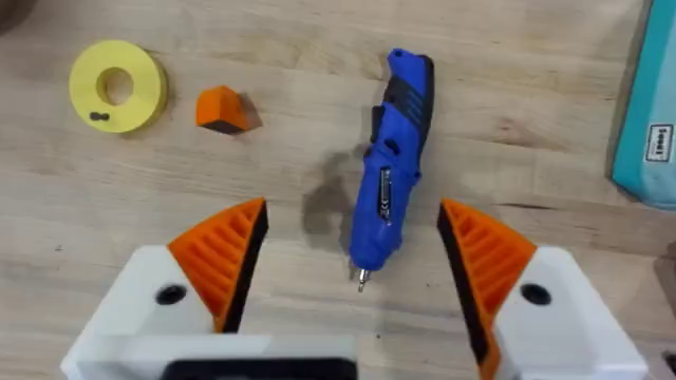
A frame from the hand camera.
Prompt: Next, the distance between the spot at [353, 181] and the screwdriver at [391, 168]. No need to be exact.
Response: 6 centimeters

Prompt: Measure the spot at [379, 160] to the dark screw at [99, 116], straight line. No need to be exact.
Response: 27 centimeters

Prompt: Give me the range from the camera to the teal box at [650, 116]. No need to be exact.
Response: 35 centimeters

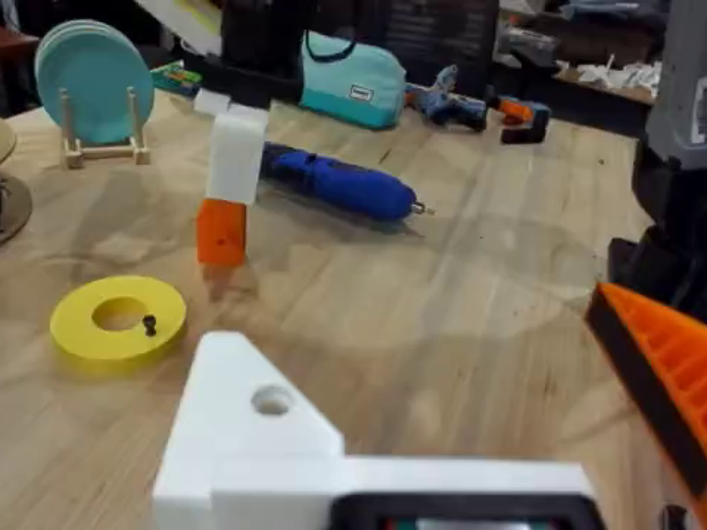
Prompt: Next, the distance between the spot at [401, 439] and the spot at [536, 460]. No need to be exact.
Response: 9 centimeters

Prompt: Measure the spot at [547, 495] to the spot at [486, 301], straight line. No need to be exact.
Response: 37 centimeters

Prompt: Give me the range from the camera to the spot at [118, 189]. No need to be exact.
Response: 54 centimeters

